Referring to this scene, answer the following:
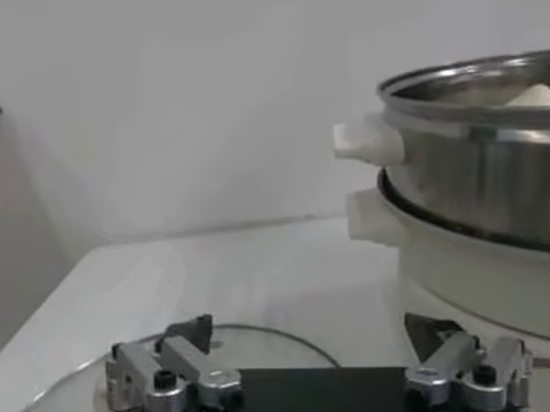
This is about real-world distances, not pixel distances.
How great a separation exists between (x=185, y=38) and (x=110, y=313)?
0.362 meters

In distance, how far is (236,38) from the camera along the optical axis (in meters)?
0.642

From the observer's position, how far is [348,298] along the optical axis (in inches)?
19.79

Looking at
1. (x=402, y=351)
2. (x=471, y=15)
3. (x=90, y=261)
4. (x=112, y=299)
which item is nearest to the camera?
(x=402, y=351)

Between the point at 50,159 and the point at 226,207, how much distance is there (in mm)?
263

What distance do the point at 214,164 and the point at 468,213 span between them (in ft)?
1.565

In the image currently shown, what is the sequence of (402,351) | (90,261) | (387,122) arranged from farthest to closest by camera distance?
(90,261) → (402,351) → (387,122)

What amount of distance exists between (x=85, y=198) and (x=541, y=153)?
64.0cm

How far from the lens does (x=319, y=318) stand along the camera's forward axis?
18.72 inches

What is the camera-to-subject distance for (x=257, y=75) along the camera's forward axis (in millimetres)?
657

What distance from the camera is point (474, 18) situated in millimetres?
625

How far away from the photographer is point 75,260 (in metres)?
0.751

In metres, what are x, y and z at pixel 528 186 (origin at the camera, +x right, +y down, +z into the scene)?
(0.126, -0.009, 0.235)

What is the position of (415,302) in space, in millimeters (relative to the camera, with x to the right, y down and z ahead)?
(104, 71, 352)

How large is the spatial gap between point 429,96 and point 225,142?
0.340 m

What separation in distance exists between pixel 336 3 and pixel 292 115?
15.5cm

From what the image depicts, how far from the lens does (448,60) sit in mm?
644

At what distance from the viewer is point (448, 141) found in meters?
0.265

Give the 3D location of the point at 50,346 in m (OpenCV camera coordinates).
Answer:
(-0.230, 0.144, 0.494)

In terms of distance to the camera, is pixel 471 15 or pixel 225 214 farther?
pixel 225 214

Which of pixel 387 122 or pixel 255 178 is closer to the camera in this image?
pixel 387 122

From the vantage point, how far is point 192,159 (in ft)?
2.286

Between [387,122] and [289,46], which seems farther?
[289,46]
